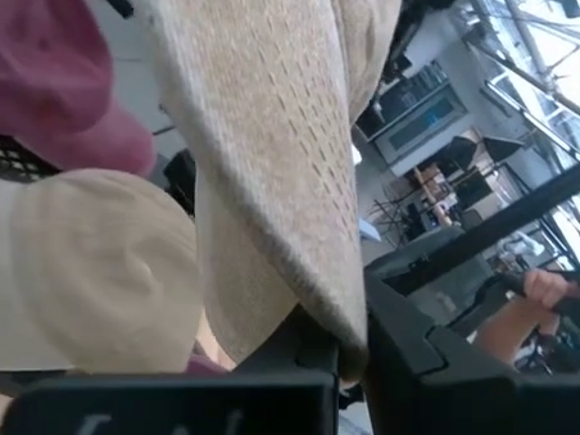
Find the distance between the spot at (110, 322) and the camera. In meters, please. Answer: 0.273 meters
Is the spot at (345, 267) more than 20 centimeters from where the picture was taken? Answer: no
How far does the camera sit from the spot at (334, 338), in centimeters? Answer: 7.1 centimeters
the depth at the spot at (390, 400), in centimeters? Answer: 7.1 centimeters
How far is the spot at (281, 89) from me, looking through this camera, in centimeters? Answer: 8.4 centimeters
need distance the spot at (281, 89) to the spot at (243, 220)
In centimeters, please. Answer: 2.8 centimeters
